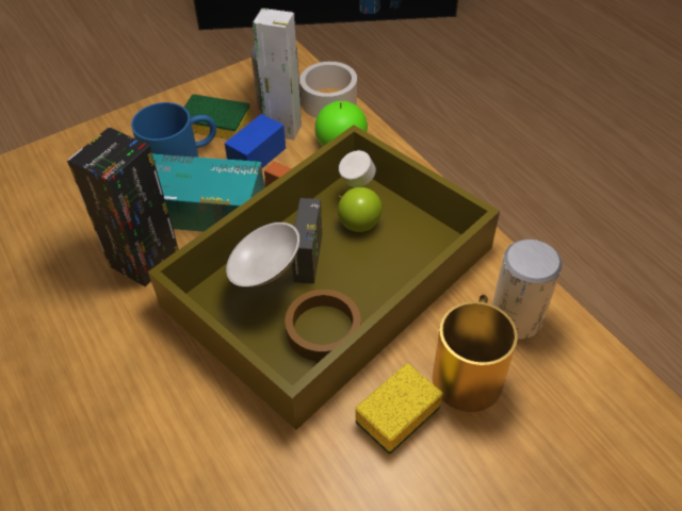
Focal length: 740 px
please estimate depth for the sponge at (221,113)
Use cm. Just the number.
119.2
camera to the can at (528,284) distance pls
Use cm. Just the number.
85.0
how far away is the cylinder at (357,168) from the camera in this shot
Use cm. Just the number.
102.5
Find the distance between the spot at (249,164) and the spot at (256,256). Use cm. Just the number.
16.8
